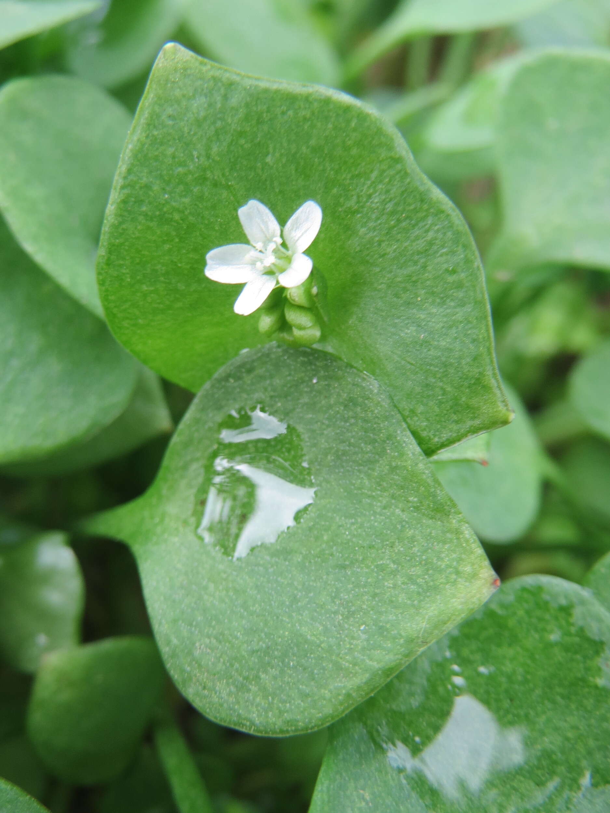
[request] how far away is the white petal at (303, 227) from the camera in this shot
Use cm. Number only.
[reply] 6.9
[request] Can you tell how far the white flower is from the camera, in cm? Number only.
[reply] 7.0
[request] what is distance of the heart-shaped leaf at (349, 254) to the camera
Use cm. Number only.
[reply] 7.1
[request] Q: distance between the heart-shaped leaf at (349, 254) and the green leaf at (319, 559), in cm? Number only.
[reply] 2.1
